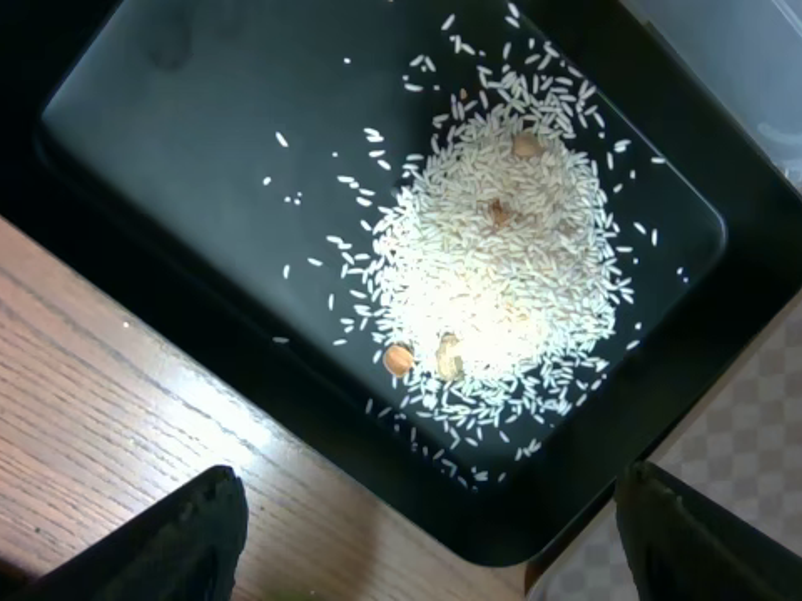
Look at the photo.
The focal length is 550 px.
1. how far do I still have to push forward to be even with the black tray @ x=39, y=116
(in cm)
15 cm
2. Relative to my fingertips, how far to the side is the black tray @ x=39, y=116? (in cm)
Left 15 cm
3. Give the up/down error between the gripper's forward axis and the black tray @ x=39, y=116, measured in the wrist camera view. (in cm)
Up 5 cm
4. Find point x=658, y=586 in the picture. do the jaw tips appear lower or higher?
Higher
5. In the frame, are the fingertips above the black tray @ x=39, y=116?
No
